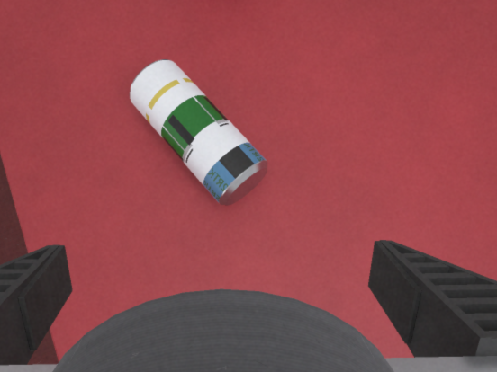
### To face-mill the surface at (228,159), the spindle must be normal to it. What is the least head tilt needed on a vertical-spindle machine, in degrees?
5°

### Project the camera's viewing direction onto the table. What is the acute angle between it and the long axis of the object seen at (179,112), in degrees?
45°

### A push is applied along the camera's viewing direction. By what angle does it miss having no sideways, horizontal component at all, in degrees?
18°

